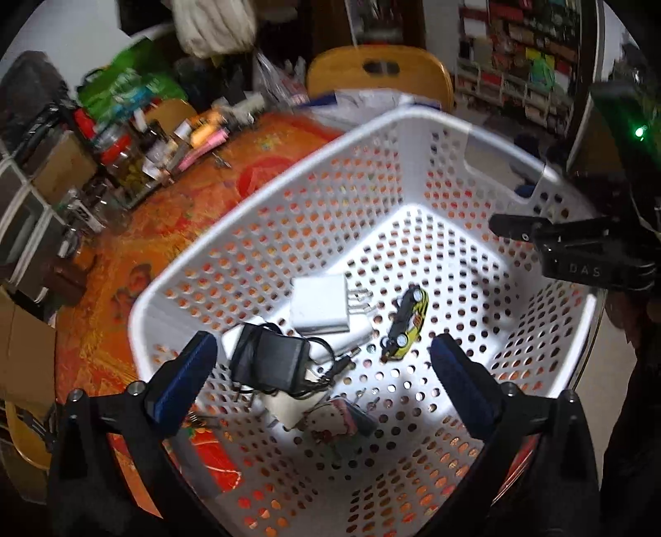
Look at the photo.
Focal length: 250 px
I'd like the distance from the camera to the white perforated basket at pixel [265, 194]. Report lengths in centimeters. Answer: 17.5
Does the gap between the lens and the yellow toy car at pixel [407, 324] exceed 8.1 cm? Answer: yes
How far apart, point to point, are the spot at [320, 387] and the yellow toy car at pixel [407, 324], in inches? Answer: 3.2
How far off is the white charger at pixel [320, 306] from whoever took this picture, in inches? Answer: 7.2
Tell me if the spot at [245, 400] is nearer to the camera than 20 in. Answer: yes
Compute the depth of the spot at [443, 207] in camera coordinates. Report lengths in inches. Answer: 10.1
